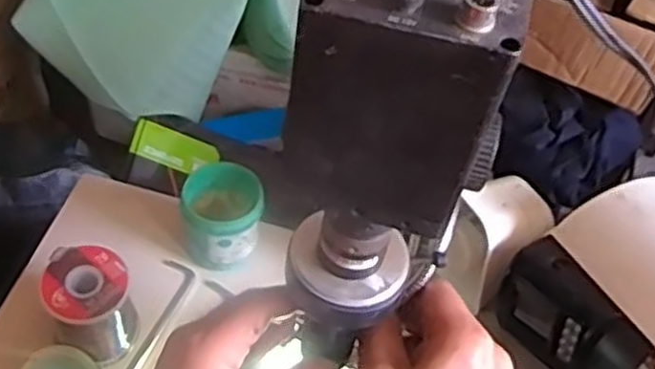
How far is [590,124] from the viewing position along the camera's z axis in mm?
1031

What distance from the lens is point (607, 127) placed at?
1.06 metres

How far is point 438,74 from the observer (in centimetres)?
23.2

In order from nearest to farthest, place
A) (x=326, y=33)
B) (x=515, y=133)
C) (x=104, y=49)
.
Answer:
1. (x=326, y=33)
2. (x=104, y=49)
3. (x=515, y=133)

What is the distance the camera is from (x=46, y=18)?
947 mm

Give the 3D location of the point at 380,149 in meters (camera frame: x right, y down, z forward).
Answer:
(0.017, -0.012, 0.262)

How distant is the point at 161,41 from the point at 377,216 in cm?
69.6

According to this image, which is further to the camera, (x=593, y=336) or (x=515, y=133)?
(x=515, y=133)

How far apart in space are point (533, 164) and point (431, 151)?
81.0 cm

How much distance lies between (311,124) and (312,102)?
1.0 cm

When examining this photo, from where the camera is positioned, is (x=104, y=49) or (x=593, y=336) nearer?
(x=593, y=336)

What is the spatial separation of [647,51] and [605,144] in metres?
0.15

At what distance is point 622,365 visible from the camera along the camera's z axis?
0.47m

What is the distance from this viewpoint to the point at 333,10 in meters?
0.23

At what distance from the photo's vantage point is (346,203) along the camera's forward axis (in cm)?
29.0

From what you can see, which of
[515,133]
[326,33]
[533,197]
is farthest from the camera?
[515,133]

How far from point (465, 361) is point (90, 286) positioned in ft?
0.89

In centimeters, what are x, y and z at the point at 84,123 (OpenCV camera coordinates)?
(-42.0, -10.6, 126.5)

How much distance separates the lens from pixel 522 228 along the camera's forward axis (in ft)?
1.76

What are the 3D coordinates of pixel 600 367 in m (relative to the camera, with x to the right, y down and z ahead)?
(0.167, 0.114, 0.489)

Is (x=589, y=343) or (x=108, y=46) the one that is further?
(x=108, y=46)

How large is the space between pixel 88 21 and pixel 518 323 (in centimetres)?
65.4

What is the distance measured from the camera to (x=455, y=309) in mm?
393
